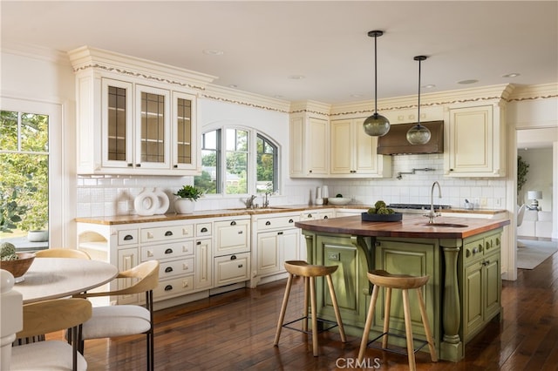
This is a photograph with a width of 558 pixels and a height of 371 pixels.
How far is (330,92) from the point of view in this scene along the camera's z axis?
6445mm

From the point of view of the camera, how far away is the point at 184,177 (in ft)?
18.7

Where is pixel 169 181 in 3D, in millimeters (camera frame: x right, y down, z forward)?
(-1317, -47, 5512)

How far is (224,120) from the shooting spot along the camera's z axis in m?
6.26

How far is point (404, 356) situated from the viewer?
11.2ft

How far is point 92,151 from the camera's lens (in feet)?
14.5

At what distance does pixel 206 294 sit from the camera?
520 centimetres

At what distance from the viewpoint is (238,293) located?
5398 millimetres

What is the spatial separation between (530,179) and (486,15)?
35.5 feet

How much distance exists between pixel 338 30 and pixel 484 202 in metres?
3.81

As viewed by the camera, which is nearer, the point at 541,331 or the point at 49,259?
the point at 49,259

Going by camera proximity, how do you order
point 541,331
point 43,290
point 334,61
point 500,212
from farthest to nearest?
point 500,212 > point 334,61 > point 541,331 > point 43,290

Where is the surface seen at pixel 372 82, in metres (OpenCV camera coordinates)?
(1.18, -1.30, 5.74)

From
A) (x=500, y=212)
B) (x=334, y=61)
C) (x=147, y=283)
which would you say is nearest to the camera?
(x=147, y=283)

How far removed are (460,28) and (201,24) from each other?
6.98ft

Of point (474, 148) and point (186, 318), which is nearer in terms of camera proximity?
point (186, 318)

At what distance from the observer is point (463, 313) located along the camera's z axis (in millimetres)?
3455

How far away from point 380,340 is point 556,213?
898 cm

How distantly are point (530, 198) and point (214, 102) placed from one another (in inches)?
379

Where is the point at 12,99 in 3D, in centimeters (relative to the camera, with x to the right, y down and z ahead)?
(-243, -78, 418)

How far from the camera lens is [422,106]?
6641mm

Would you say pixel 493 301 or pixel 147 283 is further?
pixel 493 301

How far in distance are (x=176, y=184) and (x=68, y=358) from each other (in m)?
3.54
